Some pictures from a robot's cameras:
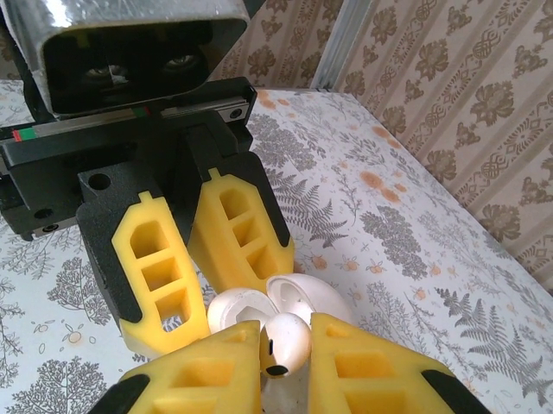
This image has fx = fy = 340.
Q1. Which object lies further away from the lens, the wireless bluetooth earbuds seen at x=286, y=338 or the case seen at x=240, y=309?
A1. case

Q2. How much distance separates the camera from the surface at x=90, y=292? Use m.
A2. 0.304

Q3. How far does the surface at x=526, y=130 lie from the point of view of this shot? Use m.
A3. 0.506

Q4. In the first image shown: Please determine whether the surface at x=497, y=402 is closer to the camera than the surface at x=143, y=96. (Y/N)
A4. N.

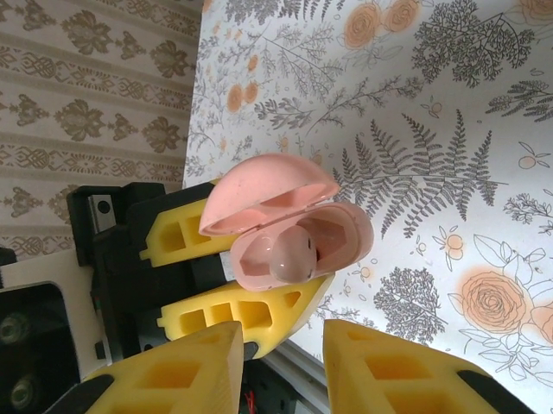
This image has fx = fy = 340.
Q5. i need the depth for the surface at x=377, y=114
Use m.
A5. 0.290

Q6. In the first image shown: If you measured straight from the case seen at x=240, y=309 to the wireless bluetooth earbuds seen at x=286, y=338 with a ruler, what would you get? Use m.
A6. 0.026

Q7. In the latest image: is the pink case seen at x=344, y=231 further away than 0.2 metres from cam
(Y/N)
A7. N.

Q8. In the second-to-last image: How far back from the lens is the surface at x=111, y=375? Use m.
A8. 0.265

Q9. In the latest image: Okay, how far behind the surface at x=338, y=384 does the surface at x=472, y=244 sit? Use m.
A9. 0.153

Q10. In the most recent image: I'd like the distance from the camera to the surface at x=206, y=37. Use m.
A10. 0.553

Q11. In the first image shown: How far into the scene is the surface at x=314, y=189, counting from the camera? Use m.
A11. 0.505

